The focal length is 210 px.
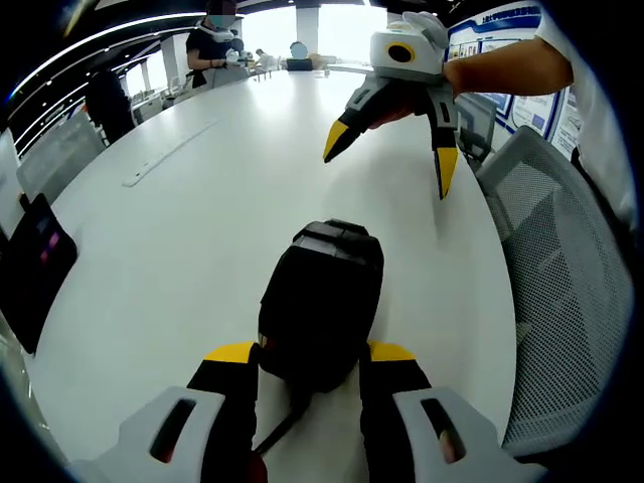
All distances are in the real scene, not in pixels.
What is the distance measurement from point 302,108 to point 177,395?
596 millimetres

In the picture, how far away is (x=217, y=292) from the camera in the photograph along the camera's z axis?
0.162 metres

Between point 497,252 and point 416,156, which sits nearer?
point 497,252

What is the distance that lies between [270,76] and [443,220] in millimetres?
1438

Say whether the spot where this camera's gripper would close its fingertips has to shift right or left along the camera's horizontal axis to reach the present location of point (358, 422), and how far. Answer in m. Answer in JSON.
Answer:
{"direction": "right", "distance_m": 0.024}

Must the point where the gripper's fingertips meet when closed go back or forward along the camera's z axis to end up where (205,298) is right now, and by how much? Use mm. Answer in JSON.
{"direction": "forward", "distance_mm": 42}

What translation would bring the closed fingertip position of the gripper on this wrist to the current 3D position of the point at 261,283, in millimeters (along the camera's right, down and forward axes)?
(-49, -26, 56)

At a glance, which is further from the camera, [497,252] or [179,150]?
[179,150]

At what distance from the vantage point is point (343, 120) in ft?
0.652

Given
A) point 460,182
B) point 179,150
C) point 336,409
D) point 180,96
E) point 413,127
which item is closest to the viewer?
point 336,409

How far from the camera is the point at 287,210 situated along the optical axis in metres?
0.224

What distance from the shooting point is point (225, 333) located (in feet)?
0.461

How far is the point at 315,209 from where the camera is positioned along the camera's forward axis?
226 millimetres

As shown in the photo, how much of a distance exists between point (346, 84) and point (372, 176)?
89.3 centimetres

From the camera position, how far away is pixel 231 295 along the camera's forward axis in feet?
0.530

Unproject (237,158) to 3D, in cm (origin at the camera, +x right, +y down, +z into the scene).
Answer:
(-12.3, -13.4, 29.9)

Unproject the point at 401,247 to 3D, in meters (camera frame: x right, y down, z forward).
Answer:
(0.083, 0.003, 0.195)

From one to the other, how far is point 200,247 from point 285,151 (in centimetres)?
20.2

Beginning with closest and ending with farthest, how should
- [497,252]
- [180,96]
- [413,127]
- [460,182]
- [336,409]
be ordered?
1. [336,409]
2. [497,252]
3. [460,182]
4. [413,127]
5. [180,96]

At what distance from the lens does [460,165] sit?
1.041ft

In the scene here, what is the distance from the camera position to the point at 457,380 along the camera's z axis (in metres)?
0.114

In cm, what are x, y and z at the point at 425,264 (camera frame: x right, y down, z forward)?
(10.3, 1.9, 18.2)

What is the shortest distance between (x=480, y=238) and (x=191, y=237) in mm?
334

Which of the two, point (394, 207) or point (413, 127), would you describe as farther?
point (413, 127)

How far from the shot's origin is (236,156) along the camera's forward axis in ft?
0.997

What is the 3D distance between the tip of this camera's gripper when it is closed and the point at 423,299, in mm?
98

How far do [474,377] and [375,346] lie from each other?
11.9cm
